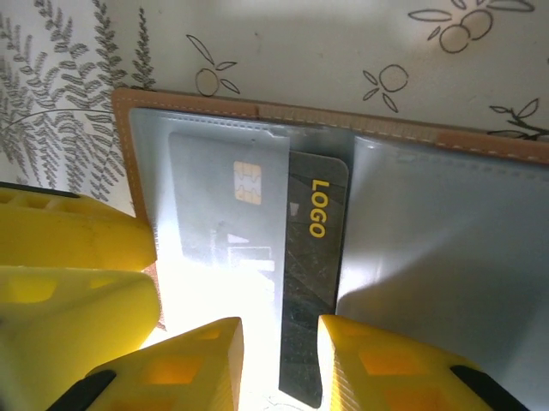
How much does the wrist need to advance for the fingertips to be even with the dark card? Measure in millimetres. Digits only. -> 5
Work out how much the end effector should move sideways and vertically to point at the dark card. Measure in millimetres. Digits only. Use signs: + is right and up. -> (9, 21)
